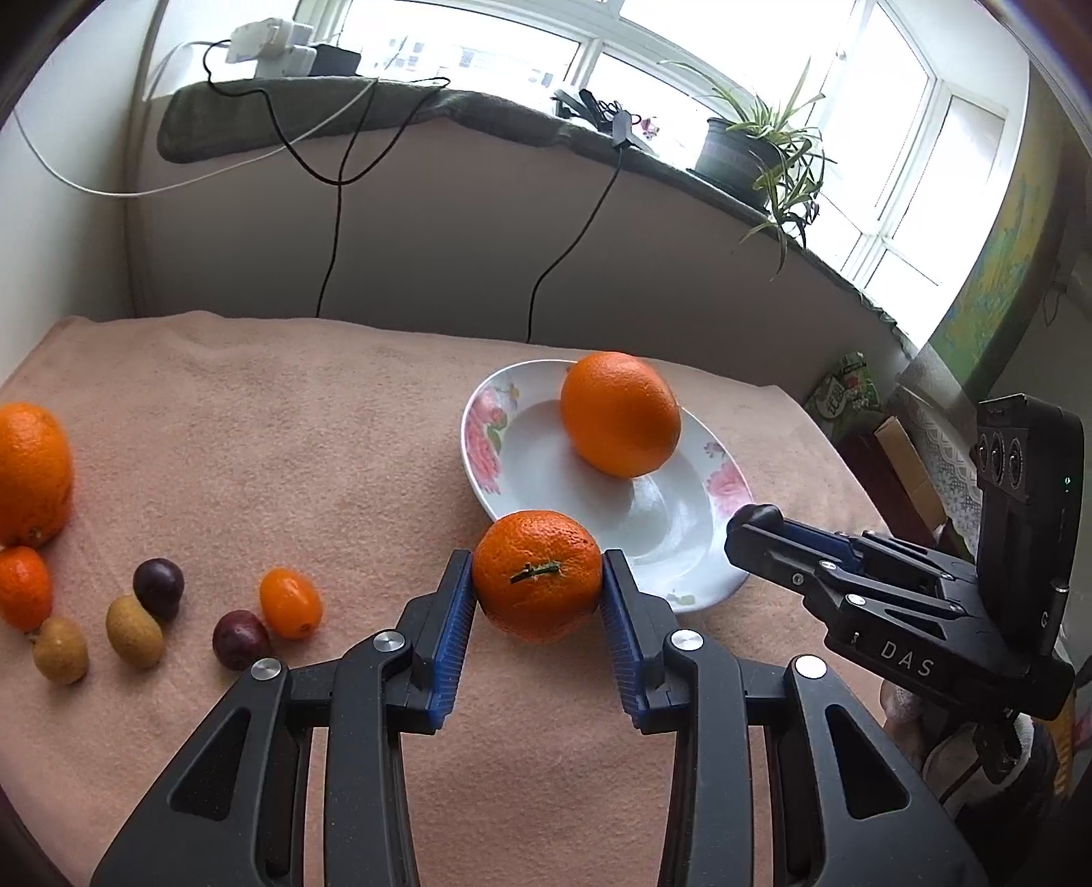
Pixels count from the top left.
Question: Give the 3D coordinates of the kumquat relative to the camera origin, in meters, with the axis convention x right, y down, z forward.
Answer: [-0.090, 0.054, 0.126]

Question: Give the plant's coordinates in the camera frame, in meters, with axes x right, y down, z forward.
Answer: [0.292, -0.390, 0.374]

